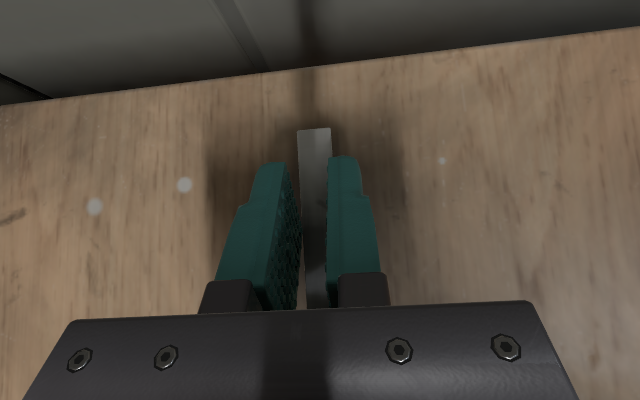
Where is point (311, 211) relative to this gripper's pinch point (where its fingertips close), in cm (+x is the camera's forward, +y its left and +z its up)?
(1.2, 0.1, -0.6)

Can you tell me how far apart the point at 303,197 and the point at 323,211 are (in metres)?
0.011

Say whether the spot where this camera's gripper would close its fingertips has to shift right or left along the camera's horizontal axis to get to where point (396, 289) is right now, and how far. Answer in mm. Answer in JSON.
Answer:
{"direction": "right", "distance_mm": 39}

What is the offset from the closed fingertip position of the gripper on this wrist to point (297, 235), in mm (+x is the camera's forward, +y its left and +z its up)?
(-3, 6, -14)

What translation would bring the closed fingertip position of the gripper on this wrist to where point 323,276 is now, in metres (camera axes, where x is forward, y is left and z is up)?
(0.008, -0.004, -0.032)

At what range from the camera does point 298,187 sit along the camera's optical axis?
0.173 metres

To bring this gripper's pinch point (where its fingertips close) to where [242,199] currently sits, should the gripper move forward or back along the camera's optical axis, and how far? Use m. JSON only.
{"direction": "forward", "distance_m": 0.044}

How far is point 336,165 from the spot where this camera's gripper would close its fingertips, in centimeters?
2.3

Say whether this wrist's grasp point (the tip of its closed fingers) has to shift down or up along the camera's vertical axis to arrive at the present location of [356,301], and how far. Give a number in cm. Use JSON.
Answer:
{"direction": "down", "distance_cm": 2.3}

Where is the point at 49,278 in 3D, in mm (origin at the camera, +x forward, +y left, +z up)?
(182, 147, -43)

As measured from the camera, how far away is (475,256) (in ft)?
0.520

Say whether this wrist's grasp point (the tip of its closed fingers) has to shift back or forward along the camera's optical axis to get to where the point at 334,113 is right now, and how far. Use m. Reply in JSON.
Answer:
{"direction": "forward", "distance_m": 0.044}

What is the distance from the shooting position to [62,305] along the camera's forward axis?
0.589 ft

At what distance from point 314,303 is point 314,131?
0.240 ft

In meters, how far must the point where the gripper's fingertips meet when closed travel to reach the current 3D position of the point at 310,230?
0.017

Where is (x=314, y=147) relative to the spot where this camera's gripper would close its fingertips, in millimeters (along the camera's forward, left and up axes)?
(15, 0, 22)

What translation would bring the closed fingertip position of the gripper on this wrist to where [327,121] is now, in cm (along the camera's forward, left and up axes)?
(4.4, -0.6, 4.0)

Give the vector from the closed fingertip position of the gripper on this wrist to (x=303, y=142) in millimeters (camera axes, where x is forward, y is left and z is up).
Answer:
(16, 5, 24)

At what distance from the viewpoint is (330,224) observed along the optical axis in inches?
3.67
